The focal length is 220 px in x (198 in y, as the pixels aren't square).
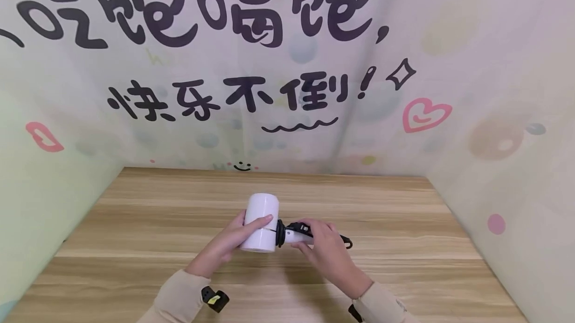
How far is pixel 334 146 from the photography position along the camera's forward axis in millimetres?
658

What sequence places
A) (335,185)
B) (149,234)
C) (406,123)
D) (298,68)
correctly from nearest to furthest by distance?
(298,68) < (149,234) < (406,123) < (335,185)

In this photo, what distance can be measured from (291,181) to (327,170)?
13.4 centimetres

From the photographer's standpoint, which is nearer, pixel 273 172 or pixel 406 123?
pixel 406 123

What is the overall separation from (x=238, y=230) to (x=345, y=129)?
40.2 centimetres

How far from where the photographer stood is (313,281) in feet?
1.53

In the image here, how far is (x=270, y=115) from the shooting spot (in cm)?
56.0

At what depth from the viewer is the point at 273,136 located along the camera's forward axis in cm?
61.2

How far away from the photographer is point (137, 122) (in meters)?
0.56

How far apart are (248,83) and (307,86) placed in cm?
13.5

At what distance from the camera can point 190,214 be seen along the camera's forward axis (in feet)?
1.97

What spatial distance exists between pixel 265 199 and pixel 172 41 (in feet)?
1.24

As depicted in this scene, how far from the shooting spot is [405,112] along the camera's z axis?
1.977ft

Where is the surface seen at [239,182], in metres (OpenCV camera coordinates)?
(-0.145, 0.072, 0.676)

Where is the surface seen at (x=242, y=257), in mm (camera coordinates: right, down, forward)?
(-106, 247, 517)

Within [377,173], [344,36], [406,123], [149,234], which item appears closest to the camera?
[344,36]

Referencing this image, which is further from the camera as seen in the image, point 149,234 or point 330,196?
point 330,196

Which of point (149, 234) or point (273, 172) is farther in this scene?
point (273, 172)

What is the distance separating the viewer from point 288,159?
26.78 inches

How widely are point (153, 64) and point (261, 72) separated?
8.37 inches

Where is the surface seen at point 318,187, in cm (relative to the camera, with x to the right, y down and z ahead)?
(9.6, 9.0, 69.5)

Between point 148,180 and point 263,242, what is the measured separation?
0.46m

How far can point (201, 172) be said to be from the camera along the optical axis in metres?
0.70
